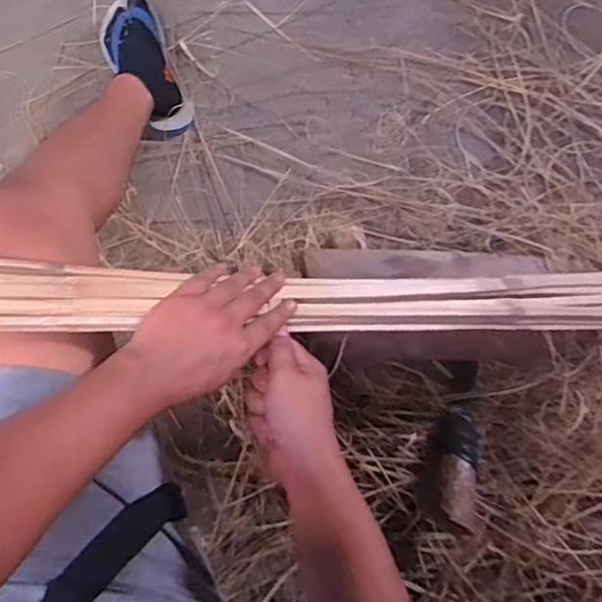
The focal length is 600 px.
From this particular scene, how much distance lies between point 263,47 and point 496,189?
0.45 meters

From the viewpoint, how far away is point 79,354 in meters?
0.54

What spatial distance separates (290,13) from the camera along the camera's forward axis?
1055mm

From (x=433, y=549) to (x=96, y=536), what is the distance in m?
0.48

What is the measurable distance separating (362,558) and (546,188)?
724 mm

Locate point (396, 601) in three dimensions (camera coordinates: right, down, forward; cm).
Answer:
(5.5, 20.0, 49.9)

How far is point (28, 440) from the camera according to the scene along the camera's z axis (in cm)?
39.4

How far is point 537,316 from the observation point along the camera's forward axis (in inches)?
29.38

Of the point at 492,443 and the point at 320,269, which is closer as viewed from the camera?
the point at 320,269

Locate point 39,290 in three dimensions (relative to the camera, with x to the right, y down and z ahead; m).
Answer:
(-0.229, -0.009, 0.496)

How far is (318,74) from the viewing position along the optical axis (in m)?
1.03

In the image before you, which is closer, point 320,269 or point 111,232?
point 320,269

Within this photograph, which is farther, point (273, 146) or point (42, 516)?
point (273, 146)

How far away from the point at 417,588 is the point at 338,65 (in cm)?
77.3

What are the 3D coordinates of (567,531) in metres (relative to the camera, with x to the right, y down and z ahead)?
(0.294, 0.255, 0.886)

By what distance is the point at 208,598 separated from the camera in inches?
22.53

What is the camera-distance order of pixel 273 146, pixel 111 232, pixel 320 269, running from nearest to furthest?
pixel 320 269 → pixel 111 232 → pixel 273 146

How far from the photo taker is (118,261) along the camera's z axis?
85.6 cm

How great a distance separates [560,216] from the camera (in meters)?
0.96

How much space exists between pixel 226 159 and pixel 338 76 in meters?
0.26

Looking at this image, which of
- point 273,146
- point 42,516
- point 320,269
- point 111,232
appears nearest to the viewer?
point 42,516

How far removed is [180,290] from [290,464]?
171 millimetres

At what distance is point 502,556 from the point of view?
877mm
